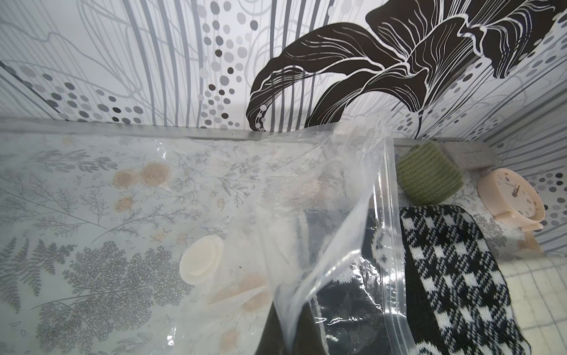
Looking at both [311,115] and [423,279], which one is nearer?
[423,279]

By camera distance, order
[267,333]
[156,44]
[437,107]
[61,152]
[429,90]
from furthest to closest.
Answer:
[437,107] → [429,90] → [61,152] → [156,44] → [267,333]

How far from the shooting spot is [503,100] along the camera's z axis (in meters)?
0.461

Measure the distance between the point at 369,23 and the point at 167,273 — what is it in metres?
0.418

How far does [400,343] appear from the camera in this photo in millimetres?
249

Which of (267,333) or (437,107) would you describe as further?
(437,107)

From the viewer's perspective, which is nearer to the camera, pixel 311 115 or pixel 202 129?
pixel 202 129

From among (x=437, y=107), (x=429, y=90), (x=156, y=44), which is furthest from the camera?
(x=437, y=107)

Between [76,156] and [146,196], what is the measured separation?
117mm

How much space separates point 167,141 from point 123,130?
0.267 ft

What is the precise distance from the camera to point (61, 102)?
30.3 centimetres

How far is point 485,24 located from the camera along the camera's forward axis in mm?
310

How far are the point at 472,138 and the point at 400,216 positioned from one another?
1.492 ft

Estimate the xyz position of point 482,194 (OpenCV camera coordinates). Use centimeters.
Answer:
(44.8, 3.4, 45.7)

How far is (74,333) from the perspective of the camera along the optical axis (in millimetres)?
212

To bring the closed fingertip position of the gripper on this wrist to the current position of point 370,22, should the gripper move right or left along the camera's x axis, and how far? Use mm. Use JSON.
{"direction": "right", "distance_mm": 117}

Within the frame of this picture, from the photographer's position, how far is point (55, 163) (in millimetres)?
281

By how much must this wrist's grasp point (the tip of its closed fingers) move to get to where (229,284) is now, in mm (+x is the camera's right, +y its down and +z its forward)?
(-76, 81, 170)

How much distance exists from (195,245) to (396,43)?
413mm

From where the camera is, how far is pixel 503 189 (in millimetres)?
451

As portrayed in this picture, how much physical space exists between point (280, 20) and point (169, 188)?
0.891 feet

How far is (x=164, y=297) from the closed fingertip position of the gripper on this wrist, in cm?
22.8

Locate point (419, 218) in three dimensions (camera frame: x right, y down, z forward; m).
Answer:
(0.216, 0.060, 0.325)

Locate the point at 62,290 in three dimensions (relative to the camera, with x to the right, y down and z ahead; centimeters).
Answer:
(-25.5, 11.8, 22.5)

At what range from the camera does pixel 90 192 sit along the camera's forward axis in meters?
0.276

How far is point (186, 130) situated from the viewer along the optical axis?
1.212 ft

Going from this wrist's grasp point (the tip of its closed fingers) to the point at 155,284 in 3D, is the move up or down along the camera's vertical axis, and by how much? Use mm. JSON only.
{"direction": "down", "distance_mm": 72}
